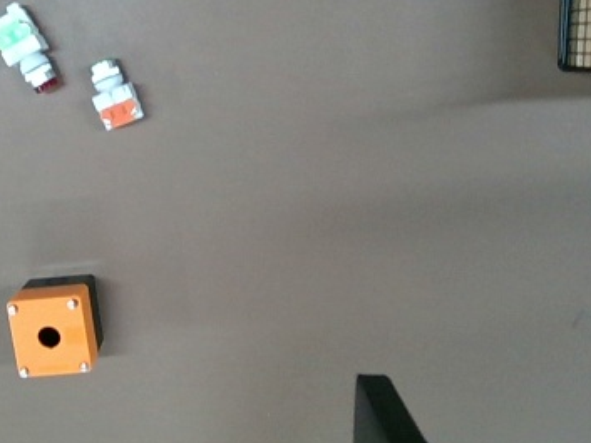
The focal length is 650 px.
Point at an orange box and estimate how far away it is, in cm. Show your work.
Pixel: (56, 326)
Edges: (11, 332), (99, 321)
Size in the image = sqrt((99 - 11)^2 + (332 - 321)^2) = 89 px
Actual size: about 8.3 cm
Depth = focal length * actual size / size in the image = 650 * 8.3 / 89 = 60.6 cm
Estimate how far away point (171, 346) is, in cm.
67.5
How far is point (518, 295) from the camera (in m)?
0.651
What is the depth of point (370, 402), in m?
0.135
